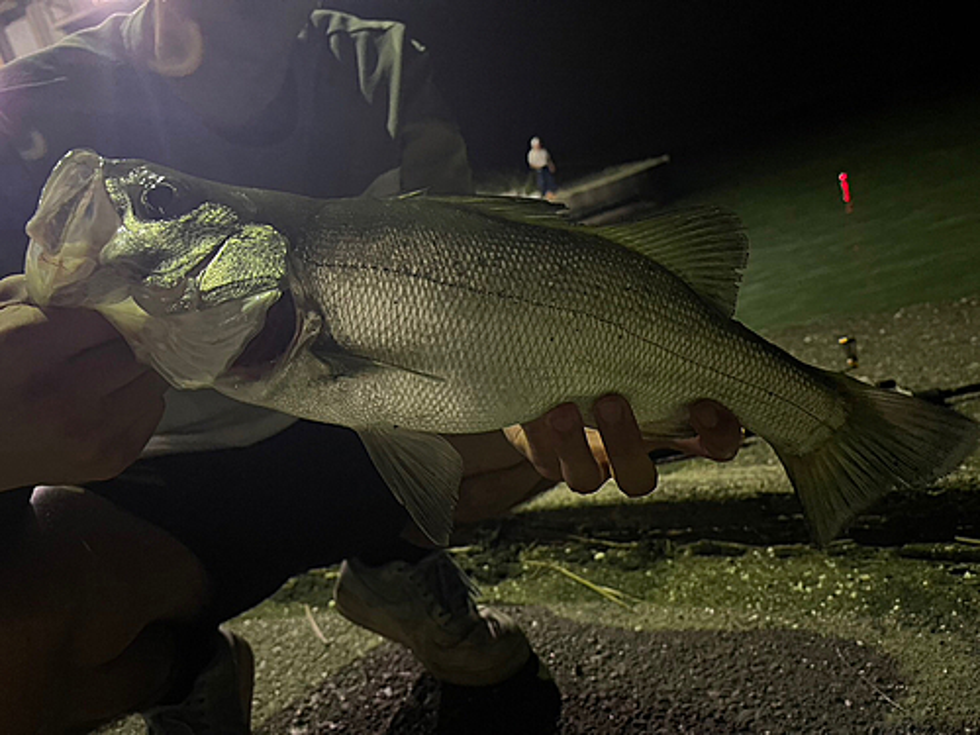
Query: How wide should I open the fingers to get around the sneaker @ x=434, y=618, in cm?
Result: Approximately 12.1 cm
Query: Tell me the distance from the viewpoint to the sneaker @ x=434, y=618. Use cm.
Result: Approximately 121.5 cm
